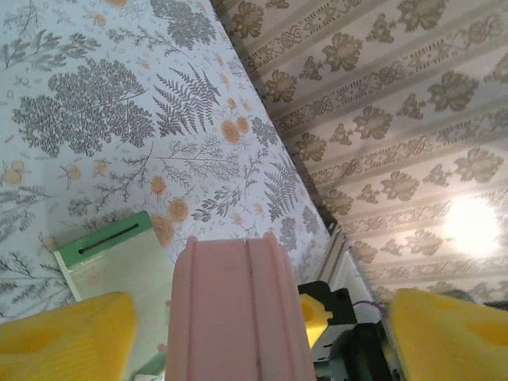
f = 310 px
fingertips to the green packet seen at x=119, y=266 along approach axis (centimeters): 16
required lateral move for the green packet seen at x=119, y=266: left
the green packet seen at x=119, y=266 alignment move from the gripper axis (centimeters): left by 13, then down by 12
